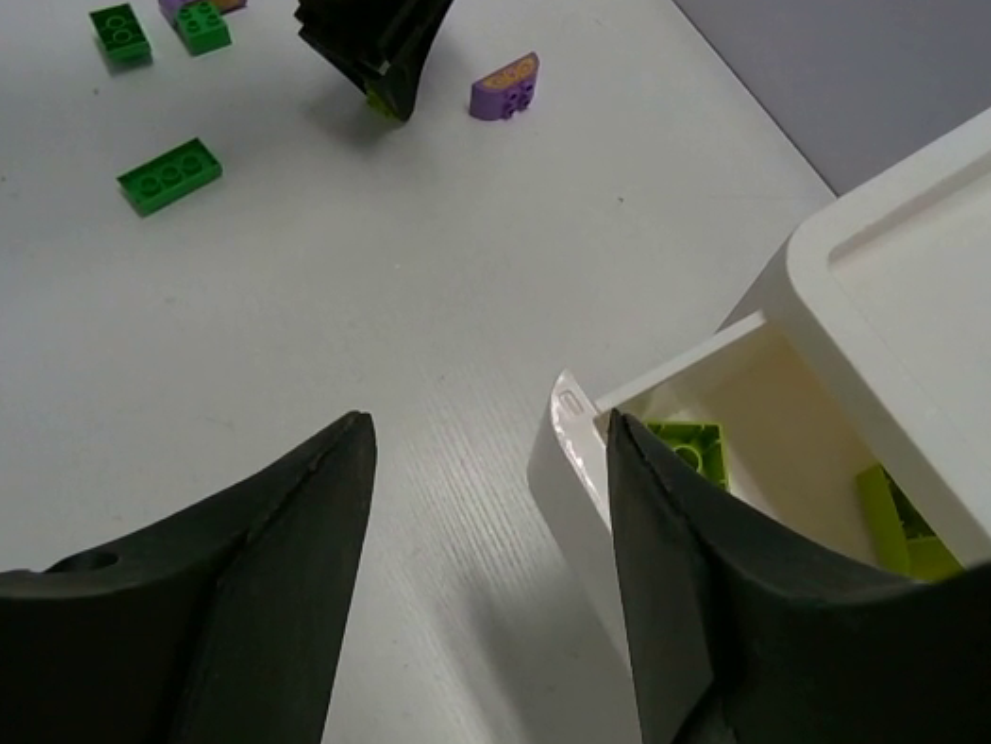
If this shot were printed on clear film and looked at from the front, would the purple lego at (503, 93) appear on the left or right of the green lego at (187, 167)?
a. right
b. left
a.
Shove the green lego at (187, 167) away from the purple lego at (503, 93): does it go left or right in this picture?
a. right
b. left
b.
